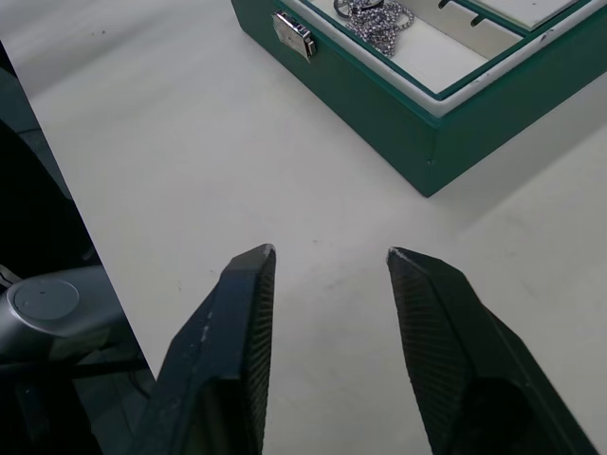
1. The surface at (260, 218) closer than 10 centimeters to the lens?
no
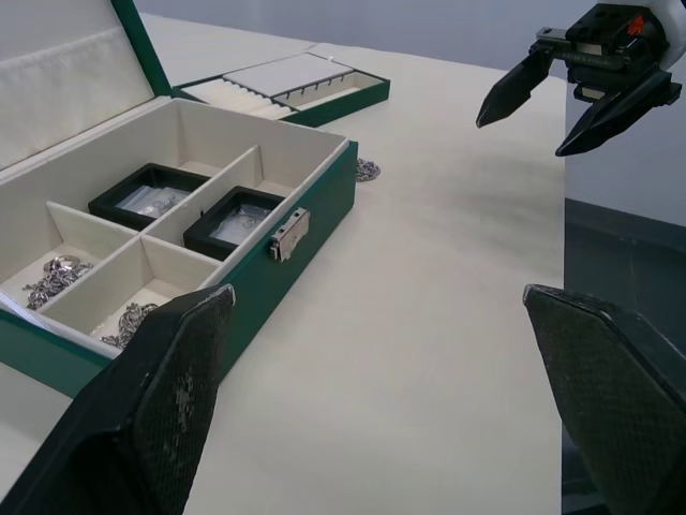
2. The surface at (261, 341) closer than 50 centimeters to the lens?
yes
